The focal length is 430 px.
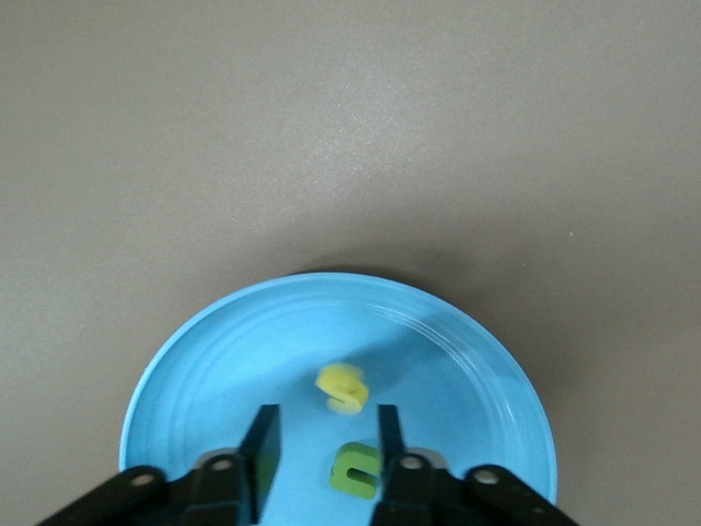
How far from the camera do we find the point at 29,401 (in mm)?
220

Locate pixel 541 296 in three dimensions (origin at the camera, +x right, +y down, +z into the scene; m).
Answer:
(0.088, 0.013, 0.198)

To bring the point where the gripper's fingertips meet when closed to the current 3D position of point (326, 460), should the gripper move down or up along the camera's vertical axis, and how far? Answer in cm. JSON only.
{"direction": "down", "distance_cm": 3.4}

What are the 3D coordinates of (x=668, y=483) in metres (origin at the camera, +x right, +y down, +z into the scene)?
(0.157, 0.108, 0.210)

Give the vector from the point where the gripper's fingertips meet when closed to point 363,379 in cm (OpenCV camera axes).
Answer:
(1.5, -0.9, 3.8)

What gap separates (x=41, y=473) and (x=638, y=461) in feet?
1.018

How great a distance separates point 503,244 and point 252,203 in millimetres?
118

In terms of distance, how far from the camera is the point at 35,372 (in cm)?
21.7

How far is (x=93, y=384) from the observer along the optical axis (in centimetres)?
21.7

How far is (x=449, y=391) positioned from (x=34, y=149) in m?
0.227

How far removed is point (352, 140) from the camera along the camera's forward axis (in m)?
0.191

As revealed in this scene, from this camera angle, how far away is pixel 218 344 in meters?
0.199

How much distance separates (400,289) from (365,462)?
0.088 m

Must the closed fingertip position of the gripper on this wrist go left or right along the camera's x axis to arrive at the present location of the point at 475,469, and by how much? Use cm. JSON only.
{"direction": "right", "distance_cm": 4.3}

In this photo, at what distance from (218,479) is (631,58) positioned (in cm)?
22.2

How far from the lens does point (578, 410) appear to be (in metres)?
0.206

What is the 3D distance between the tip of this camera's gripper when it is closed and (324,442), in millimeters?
50

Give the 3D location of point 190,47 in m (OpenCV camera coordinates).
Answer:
(-0.073, -0.098, 0.188)

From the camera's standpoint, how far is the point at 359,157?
192 millimetres

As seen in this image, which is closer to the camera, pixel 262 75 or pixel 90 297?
pixel 262 75

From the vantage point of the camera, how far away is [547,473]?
0.622 feet

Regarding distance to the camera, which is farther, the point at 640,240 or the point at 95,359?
the point at 95,359

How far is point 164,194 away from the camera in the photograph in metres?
0.199

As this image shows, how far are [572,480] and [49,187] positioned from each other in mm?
295
